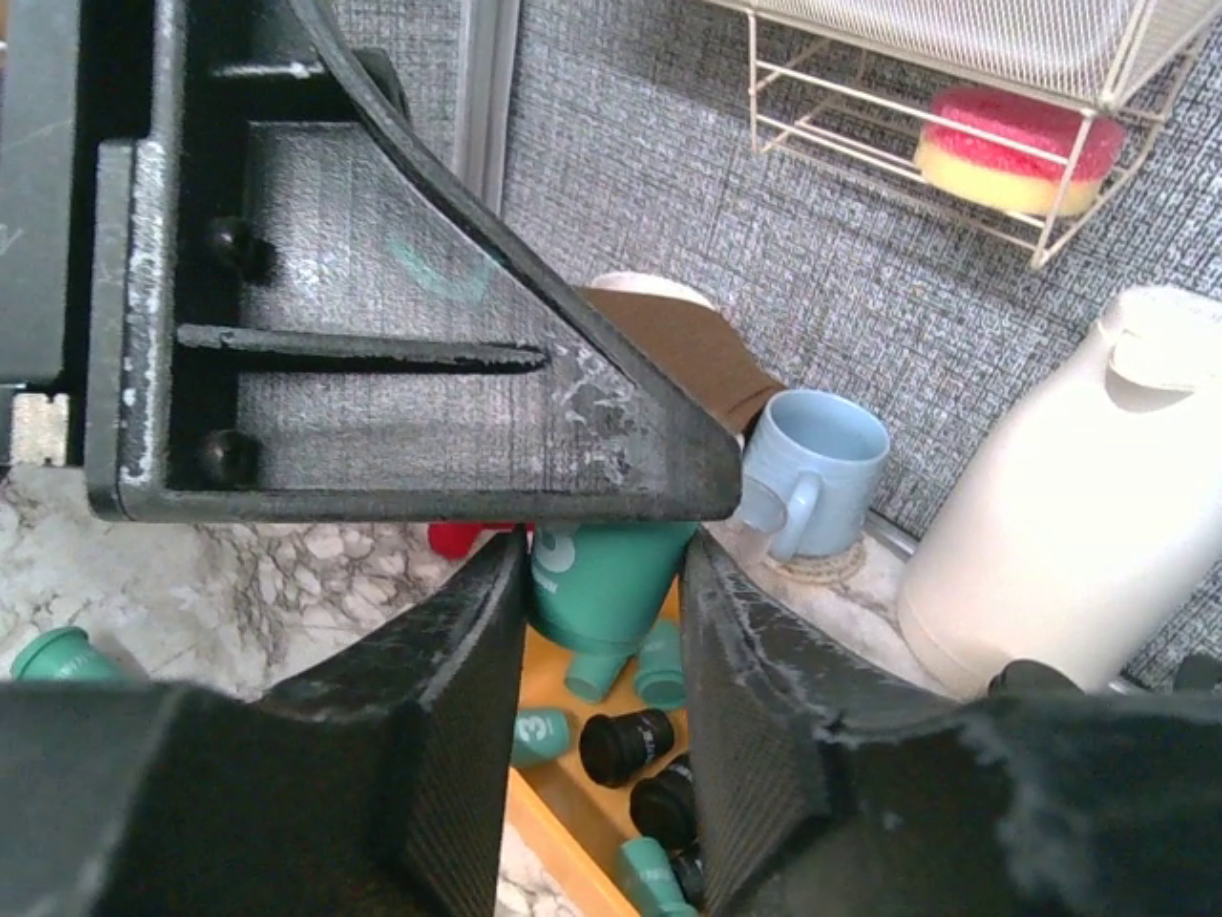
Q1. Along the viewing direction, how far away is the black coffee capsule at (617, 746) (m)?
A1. 0.37

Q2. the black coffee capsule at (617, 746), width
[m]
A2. 0.03

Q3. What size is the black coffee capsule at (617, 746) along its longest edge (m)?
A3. 0.05

